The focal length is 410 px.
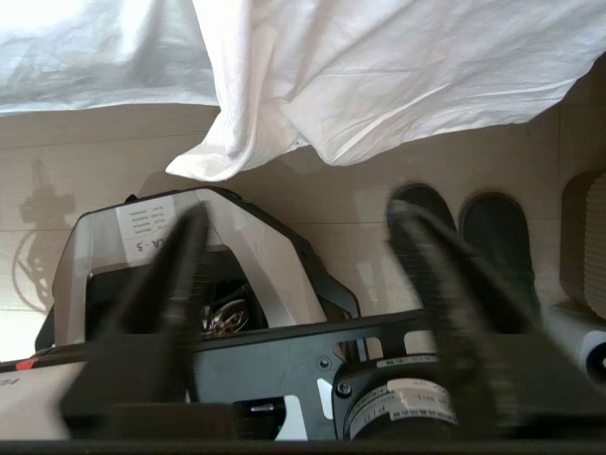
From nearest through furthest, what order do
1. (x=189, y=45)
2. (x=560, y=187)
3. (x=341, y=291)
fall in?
(x=189, y=45)
(x=341, y=291)
(x=560, y=187)

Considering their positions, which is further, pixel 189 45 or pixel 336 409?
pixel 189 45

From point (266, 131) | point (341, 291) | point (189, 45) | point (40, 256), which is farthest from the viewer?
point (40, 256)

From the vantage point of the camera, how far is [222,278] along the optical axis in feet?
2.118

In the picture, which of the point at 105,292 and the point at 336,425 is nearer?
the point at 336,425

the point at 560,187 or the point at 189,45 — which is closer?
the point at 189,45

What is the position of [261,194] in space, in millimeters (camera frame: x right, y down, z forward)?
(-91, -70, 871)

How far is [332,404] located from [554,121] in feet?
2.425

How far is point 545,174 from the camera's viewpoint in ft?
2.617

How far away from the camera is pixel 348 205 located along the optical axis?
2.807 feet

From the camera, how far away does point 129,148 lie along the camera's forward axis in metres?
0.886

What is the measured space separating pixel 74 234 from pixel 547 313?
887 millimetres

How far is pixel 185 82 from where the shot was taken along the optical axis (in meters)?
0.403

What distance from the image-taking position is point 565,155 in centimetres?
78.8

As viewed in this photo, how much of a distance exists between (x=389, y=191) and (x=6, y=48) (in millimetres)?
675

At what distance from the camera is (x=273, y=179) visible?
0.863 m

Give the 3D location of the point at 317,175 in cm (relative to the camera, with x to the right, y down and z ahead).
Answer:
(2.9, -10.6, 85.1)

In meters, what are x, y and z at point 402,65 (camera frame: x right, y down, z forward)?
(0.071, -0.116, 0.297)

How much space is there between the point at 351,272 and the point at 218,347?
1.922 ft

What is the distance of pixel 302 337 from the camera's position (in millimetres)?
303

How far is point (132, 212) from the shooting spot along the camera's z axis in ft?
2.114

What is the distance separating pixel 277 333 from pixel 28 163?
91.4cm

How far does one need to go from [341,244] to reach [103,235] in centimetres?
46.4
